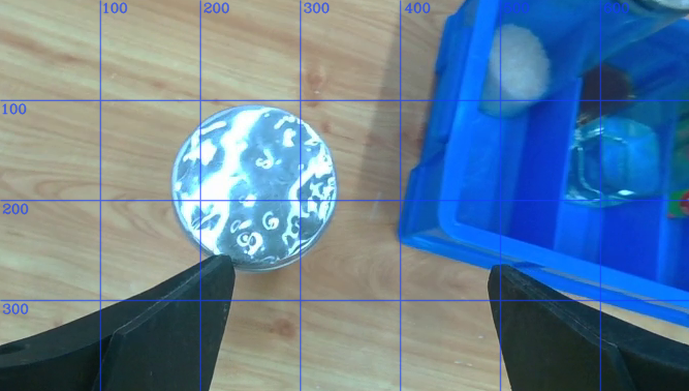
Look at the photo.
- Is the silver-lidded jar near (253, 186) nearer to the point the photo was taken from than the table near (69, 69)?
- yes
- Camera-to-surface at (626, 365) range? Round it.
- approx. 7 centimeters
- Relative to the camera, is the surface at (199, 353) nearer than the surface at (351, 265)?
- yes
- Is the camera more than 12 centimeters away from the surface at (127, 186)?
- yes
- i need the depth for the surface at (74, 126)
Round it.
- approx. 29 centimeters
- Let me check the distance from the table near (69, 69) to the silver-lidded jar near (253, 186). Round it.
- approx. 21 centimeters
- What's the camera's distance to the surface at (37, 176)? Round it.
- approx. 28 centimeters
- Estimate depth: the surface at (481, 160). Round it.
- approx. 34 centimeters
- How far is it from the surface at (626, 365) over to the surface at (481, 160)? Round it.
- approx. 28 centimeters
